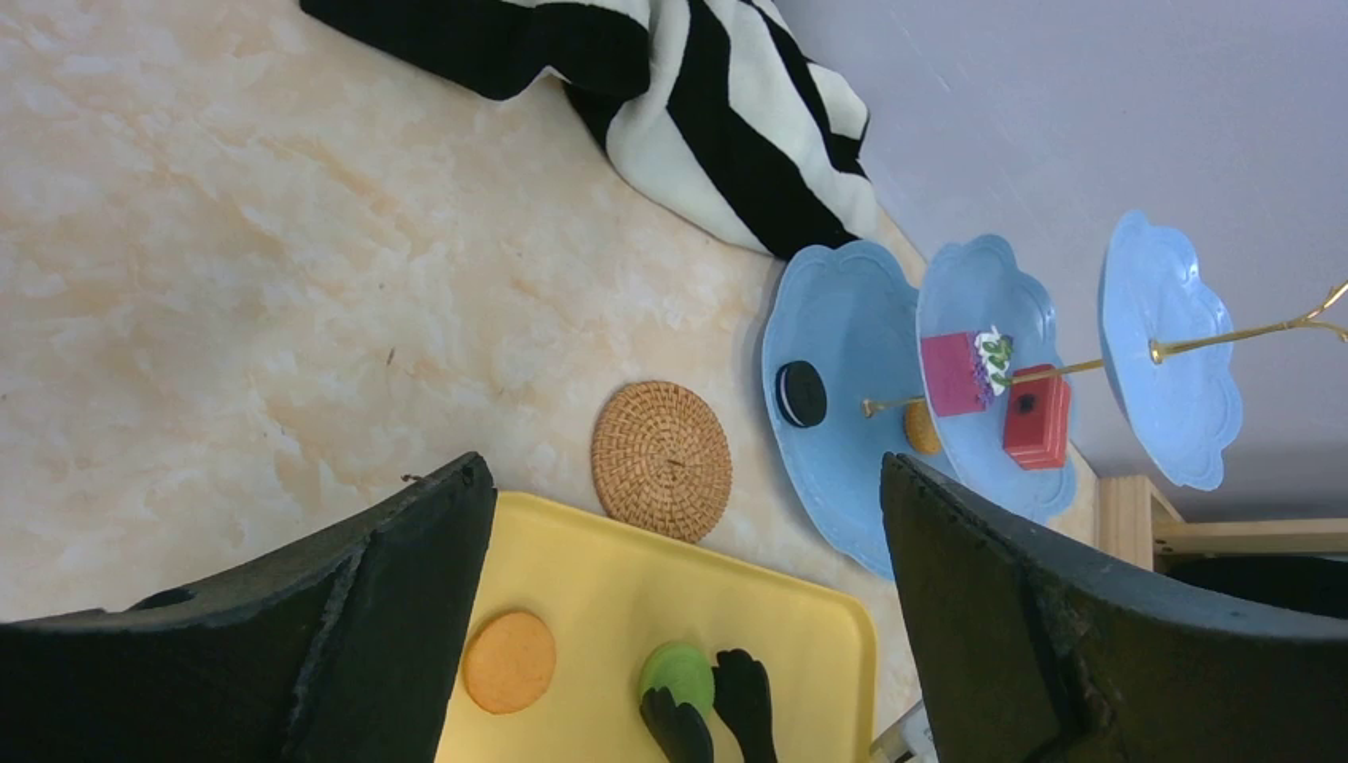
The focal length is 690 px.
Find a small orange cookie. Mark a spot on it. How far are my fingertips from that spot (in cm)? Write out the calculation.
Where the fingertips would meet: at (684, 470), depth ≈ 14.9 cm
Small orange cookie: at (512, 650), depth ≈ 30.6 cm
Forward = object depth − fingertip depth = 30.6 − 14.9 = 15.7 cm
Right of the fingertips ≈ -7.7 cm
Down from the fingertips ≈ 10.1 cm
Straight-line distance = √(forward² + right² + down²) = √(15.7² + (-7.7)² + 10.1²) = 20.2 cm
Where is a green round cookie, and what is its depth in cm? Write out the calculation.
Location: (676, 668)
Opposite edges: (674, 702), (687, 644)
Size in the image = √((687 − 674)² + (702 − 644)²) = 59 px
Real size ≈ 2.9 cm
Depth = focal length × real size / size in the image = 690 × 2.9 / 59 = 33.9 cm
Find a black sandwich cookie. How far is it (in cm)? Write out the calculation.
Location: (801, 401)
Opposite edges: (801, 361), (801, 426)
Size in the image = 426 − 361 = 65 px
Real size ≈ 4.6 cm
Depth = focal length × real size / size in the image = 690 × 4.6 / 65 = 48.8 cm
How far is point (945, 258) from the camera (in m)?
0.420
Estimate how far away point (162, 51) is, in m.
0.283
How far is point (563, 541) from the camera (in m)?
0.342
